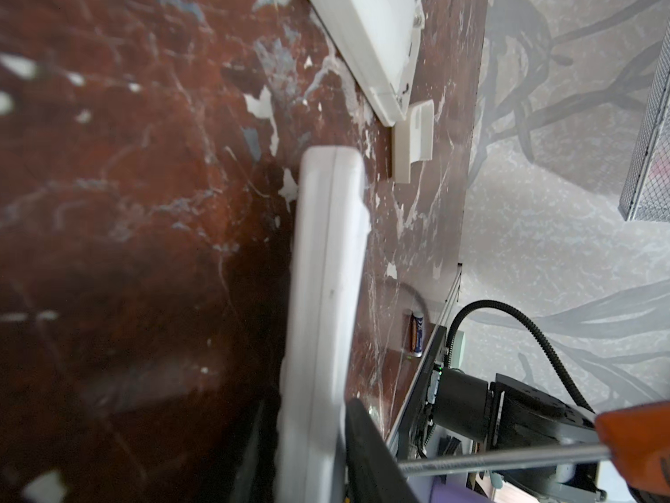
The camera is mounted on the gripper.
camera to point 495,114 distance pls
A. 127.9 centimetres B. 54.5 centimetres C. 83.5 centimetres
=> B.
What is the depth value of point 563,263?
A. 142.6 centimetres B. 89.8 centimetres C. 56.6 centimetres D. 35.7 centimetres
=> C.
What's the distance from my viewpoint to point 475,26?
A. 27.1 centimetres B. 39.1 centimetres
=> B.
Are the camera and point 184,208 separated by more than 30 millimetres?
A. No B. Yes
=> B.
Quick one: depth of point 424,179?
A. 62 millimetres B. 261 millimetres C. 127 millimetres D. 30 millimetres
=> B.
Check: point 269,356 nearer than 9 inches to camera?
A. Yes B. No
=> A.
